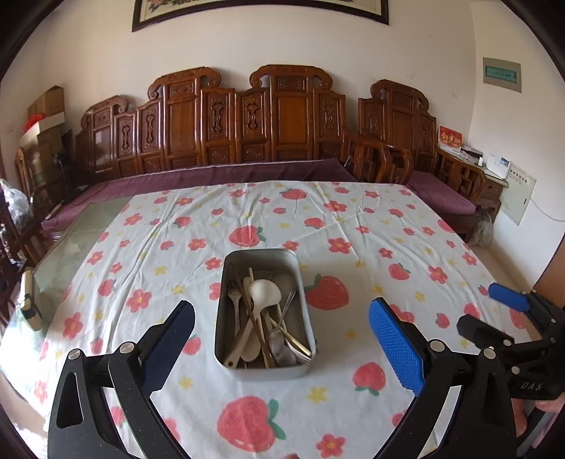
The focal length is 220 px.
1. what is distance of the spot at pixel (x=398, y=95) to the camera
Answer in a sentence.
The spot at pixel (x=398, y=95) appears at a camera distance of 111.7 centimeters.
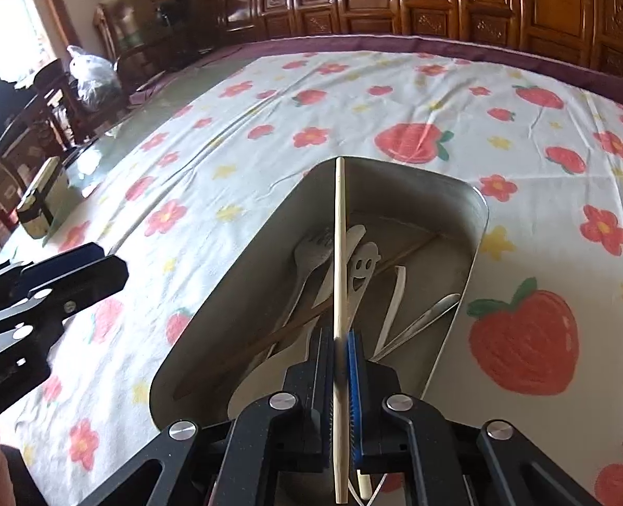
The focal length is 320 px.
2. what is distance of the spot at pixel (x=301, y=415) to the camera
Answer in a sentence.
The spot at pixel (x=301, y=415) appears at a camera distance of 7.3 centimeters.
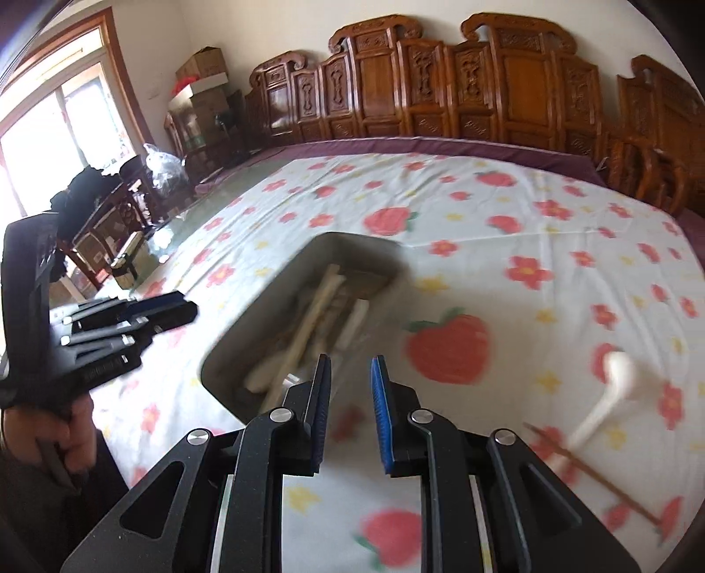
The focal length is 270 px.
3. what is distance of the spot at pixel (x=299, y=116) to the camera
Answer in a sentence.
The spot at pixel (x=299, y=116) appears at a camera distance of 135.1 centimeters.
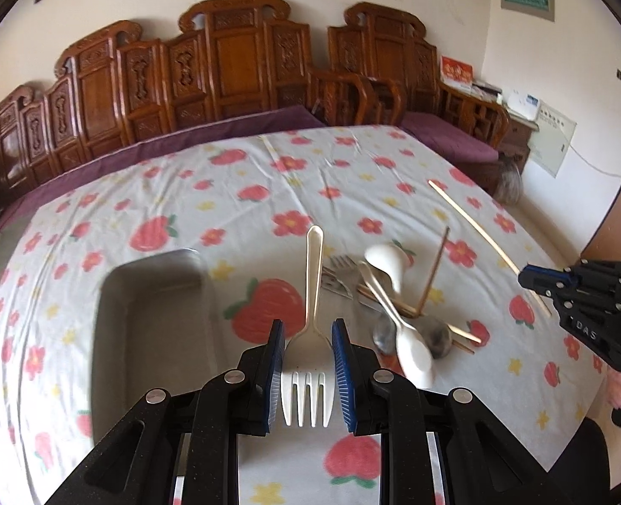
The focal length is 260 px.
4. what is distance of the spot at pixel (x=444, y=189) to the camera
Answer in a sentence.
The spot at pixel (x=444, y=189) appears at a camera distance of 44.6 centimeters.
